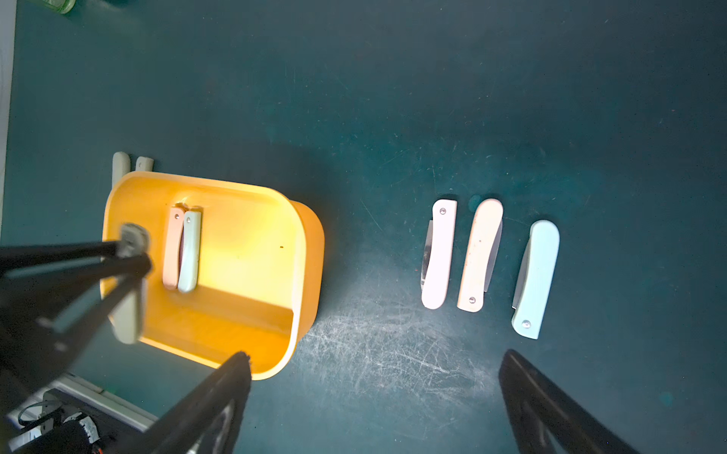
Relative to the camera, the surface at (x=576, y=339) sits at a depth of 8.8 inches.
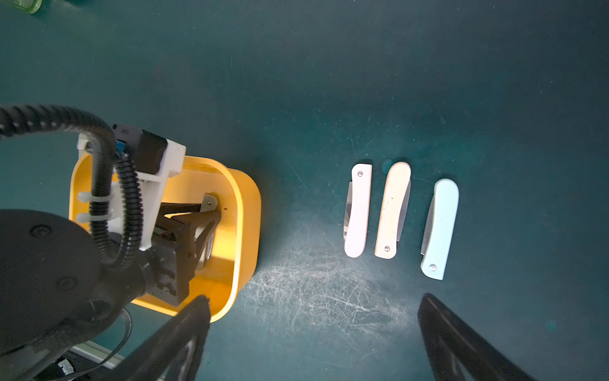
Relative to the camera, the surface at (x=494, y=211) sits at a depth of 8.5 inches.
